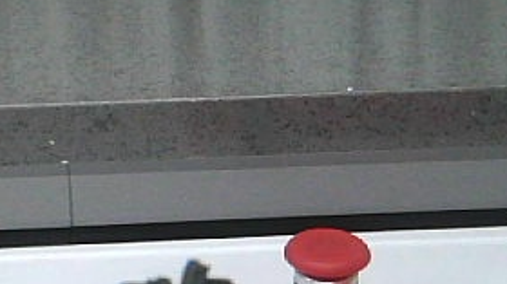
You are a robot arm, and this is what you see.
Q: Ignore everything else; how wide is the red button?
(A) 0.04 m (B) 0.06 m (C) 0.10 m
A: (A)
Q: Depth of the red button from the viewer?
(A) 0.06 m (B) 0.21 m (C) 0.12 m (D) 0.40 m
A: (D)
